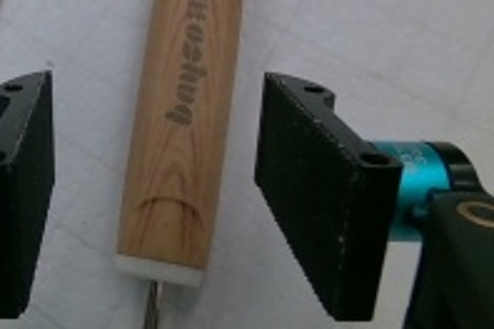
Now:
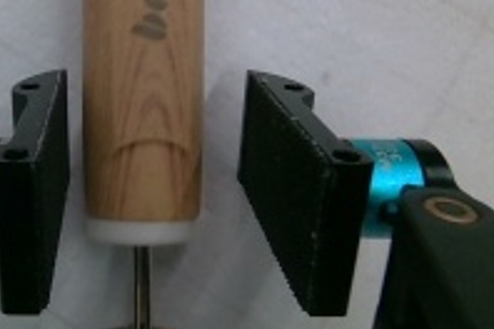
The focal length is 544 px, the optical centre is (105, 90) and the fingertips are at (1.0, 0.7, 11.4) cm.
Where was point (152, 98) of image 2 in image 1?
[174, 167]
